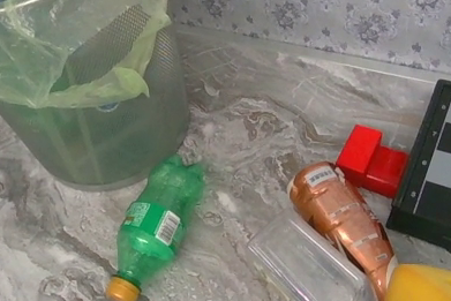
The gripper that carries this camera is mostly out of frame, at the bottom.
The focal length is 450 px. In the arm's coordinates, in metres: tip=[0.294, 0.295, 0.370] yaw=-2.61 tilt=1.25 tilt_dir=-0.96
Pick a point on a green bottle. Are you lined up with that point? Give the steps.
Green bottle: pixel (152, 230)
Going straight down, the gripper lands: below the picture
Offset right in the picture: about -0.076 m
Offset up in the picture: about 0.196 m
Picture right, in the arm's axes = (cos(yaw), sin(yaw)) = (cos(-2.61), sin(-2.61)) = (-0.862, -0.507)
Picture up, in the arm's axes = (-sin(yaw), cos(yaw)) = (0.507, -0.862)
Move = offset right * picture right + offset up * picture up = -0.076 * (-0.862, -0.507) + 0.196 * (0.507, -0.862) = (0.165, -0.130) m
Goal = tip + move = (0.294, 0.295) + (0.165, -0.130) = (0.459, 0.165) m
Distance to move = sqrt(0.165^2 + (-0.130)^2) = 0.210 m
Lined up (within 0.02 m)? 0.210 >= 0.02, so no
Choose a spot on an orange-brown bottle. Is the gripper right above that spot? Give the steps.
Orange-brown bottle: pixel (329, 203)
Going straight down, the gripper lands: below the picture
Offset right in the picture: about 0.090 m
Offset up in the picture: about 0.196 m
Picture right, in the arm's axes = (cos(yaw), sin(yaw)) = (cos(-2.61), sin(-2.61)) = (-0.862, -0.507)
Picture up, in the arm's axes = (-sin(yaw), cos(yaw)) = (0.507, -0.862)
Move = offset right * picture right + offset up * picture up = 0.090 * (-0.862, -0.507) + 0.196 * (0.507, -0.862) = (0.022, -0.215) m
Goal = tip + move = (0.294, 0.295) + (0.022, -0.215) = (0.316, 0.080) m
Distance to move = sqrt(0.022^2 + (-0.215)^2) = 0.216 m
Lined up (within 0.02 m)? 0.216 >= 0.02, so no
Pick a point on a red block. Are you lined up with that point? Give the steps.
Red block: pixel (373, 166)
Going straight down, the gripper lands: below the picture
Offset right in the picture: about 0.151 m
Offset up in the picture: about 0.256 m
Picture right, in the arm's axes = (cos(yaw), sin(yaw)) = (cos(-2.61), sin(-2.61)) = (-0.862, -0.507)
Picture up, in the arm's axes = (-sin(yaw), cos(yaw)) = (0.507, -0.862)
Move = offset right * picture right + offset up * picture up = 0.151 * (-0.862, -0.507) + 0.256 * (0.507, -0.862) = (0.000, -0.297) m
Goal = tip + move = (0.294, 0.295) + (0.000, -0.297) = (0.294, -0.002) m
Distance to move = sqrt(0.000^2 + (-0.297)^2) = 0.297 m
Lined up (within 0.02 m)? 0.297 >= 0.02, so no
